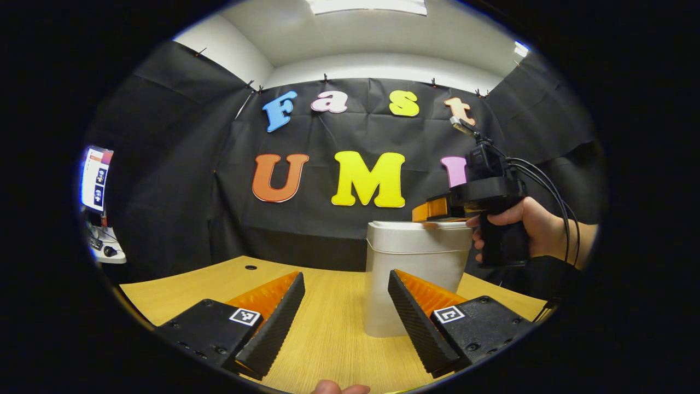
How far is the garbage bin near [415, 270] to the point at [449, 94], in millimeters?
Estimated: 1296 millimeters.
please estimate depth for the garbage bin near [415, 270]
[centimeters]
Maybe 25.4 centimeters.
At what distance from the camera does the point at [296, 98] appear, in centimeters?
It's about 96.7 centimeters away.
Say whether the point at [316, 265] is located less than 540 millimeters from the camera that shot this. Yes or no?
no
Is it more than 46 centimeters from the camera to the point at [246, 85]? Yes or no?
yes
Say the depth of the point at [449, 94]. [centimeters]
Estimated at 85.2 centimeters.
